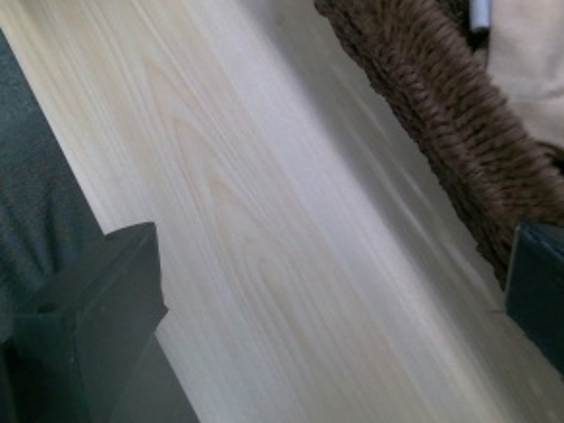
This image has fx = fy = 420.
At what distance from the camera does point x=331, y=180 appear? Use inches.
8.8
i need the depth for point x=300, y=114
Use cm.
23.0
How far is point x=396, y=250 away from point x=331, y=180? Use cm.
5.0
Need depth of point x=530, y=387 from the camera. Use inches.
7.7
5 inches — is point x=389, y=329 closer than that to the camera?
No
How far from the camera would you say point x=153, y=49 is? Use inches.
9.8
